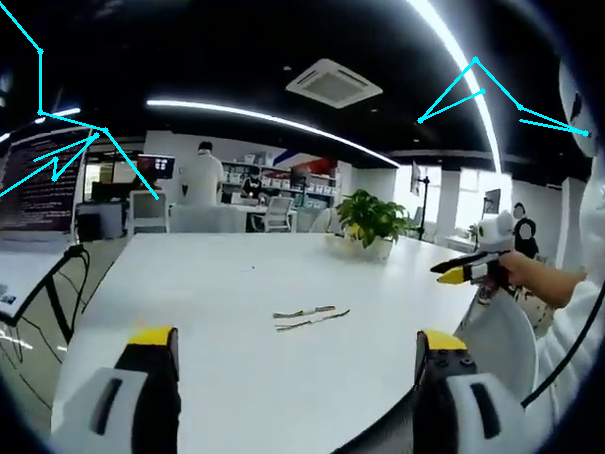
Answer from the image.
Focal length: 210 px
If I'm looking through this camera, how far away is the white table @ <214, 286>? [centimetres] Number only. 51.0
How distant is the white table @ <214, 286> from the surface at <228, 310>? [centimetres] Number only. 13.1
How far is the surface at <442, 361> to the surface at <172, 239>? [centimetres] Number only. 108.6
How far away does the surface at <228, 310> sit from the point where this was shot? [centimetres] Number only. 40.6
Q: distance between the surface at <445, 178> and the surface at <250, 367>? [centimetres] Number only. 651.6
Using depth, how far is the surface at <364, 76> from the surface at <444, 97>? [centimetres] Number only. 132.1
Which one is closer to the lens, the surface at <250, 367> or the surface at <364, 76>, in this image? surface at <250, 367>
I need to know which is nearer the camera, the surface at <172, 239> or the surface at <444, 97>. surface at <172, 239>
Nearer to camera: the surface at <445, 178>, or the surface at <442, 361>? surface at <442, 361>
